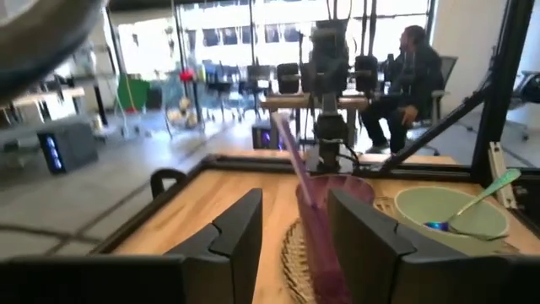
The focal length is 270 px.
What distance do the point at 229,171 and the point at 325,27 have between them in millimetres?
469

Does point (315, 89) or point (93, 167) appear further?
point (93, 167)

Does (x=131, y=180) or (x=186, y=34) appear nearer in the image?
(x=131, y=180)

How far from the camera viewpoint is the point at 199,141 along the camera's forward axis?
382.4 cm

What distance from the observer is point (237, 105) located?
14.331ft

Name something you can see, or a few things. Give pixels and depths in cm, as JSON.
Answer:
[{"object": "cup", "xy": [319, 238], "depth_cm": 31.1}, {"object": "seated person", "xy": [418, 68], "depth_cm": 226.0}]

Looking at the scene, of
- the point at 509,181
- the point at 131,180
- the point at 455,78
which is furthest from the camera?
the point at 455,78

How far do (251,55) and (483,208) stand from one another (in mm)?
4136

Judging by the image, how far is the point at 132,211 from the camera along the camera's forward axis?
7.248ft

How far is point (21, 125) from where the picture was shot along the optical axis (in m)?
2.91

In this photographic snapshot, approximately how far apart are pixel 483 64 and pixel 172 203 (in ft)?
14.22

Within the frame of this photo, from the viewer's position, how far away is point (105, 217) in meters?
2.15

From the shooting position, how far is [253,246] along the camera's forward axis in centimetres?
8.3

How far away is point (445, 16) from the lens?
3480 mm

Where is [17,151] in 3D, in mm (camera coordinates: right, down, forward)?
(-2982, -37, 3168)

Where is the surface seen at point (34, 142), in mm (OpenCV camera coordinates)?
(-2872, -150, 3266)

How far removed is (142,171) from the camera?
9.711ft

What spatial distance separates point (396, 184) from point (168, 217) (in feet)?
1.79
